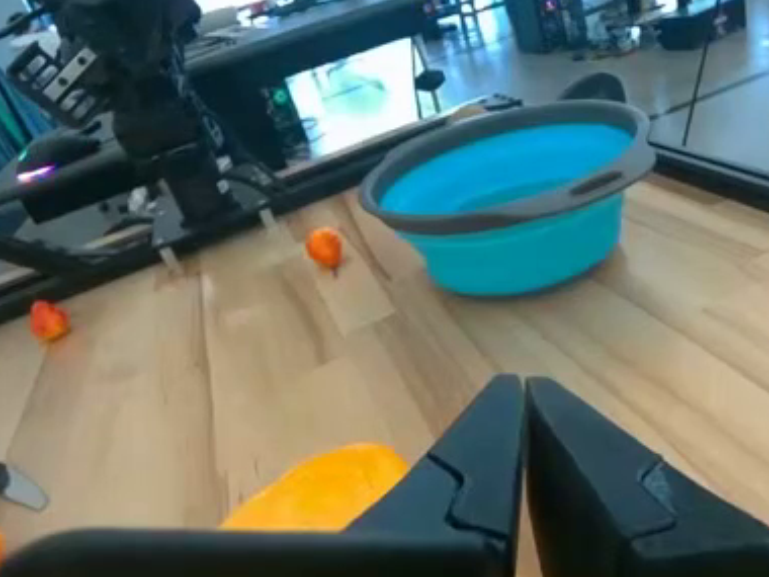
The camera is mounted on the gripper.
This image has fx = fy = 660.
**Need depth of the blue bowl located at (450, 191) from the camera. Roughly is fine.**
Roughly 50 cm.

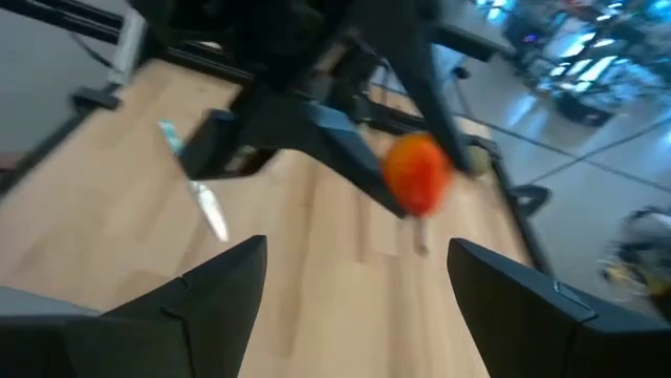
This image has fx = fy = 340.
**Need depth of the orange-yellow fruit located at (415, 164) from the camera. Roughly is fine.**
Roughly 13 cm.

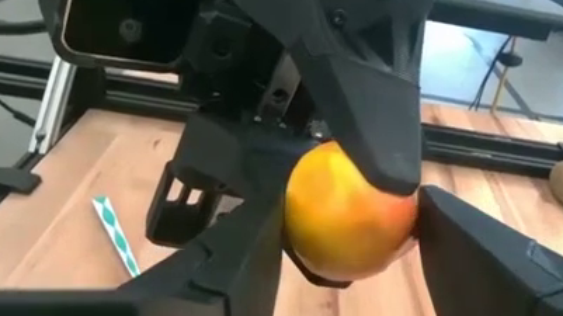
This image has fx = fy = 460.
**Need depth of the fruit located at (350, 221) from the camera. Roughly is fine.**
Roughly 9 cm.

